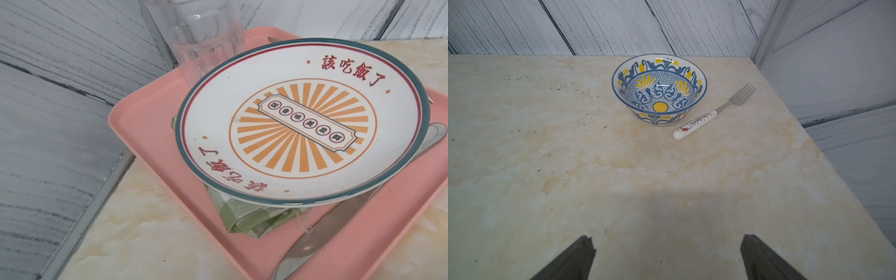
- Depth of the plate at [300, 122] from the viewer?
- around 244 millimetres
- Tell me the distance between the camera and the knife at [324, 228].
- around 186 millimetres
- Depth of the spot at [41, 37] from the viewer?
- around 328 millimetres
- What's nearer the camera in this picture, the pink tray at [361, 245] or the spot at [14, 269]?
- the pink tray at [361, 245]
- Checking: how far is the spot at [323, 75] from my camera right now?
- around 277 millimetres
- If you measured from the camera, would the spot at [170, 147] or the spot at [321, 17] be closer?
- the spot at [170, 147]
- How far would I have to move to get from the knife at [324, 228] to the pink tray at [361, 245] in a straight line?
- around 26 millimetres
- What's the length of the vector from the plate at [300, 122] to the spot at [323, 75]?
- around 61 millimetres
